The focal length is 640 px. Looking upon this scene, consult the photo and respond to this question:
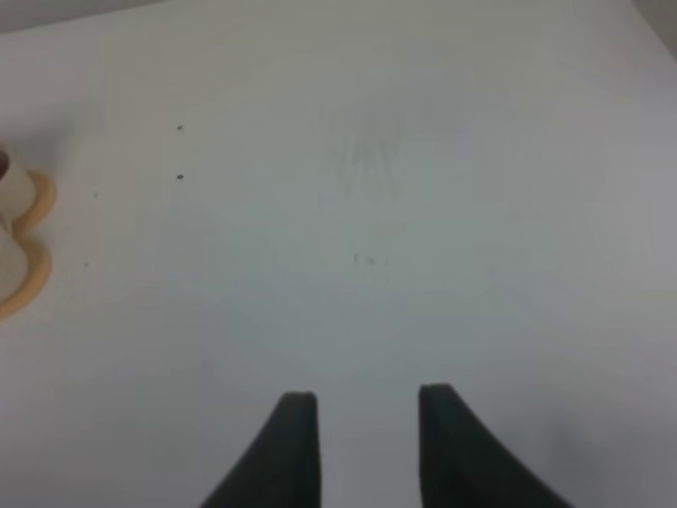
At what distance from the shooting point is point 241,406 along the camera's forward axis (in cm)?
34.8

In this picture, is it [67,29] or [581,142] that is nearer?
[581,142]

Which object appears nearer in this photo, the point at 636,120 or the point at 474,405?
the point at 474,405

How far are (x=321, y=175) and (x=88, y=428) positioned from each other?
21.9cm

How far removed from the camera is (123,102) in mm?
525

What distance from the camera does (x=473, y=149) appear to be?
447 millimetres

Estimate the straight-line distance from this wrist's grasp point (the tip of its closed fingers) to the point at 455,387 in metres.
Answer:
0.224

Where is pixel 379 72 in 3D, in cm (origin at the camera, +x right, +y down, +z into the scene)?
(3.4, -14.8, 51.1)

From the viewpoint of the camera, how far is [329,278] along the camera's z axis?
0.393 m

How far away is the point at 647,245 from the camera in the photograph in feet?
1.253

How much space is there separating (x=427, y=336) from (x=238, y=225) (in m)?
0.151

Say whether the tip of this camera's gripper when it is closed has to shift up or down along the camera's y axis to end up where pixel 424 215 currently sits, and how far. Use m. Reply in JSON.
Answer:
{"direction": "up", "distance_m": 0.059}

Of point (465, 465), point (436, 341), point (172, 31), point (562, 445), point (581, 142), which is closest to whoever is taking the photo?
point (465, 465)

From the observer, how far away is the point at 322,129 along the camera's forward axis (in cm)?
47.8

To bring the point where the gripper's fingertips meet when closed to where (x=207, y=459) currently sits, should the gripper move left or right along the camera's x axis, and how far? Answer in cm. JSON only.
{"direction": "left", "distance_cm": 7.1}

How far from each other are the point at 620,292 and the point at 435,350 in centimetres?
11.1

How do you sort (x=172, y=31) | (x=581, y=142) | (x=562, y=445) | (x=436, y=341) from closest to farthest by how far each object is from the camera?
(x=562, y=445), (x=436, y=341), (x=581, y=142), (x=172, y=31)

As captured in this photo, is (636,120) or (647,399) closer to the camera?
(647,399)

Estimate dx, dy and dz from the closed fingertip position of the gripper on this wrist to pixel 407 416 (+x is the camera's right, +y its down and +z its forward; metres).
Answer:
(0.032, 0.051, 0.212)

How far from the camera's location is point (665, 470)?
306 millimetres

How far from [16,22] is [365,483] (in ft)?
1.798

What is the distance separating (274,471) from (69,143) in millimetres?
474

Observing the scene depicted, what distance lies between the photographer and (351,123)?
18.88 inches

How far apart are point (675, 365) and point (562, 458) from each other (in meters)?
0.080

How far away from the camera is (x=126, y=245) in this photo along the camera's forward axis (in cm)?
43.0

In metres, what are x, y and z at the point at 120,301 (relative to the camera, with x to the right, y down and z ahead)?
(-0.136, 0.027, 0.402)

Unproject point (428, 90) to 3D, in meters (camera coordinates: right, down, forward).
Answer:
(0.071, -0.129, 0.491)
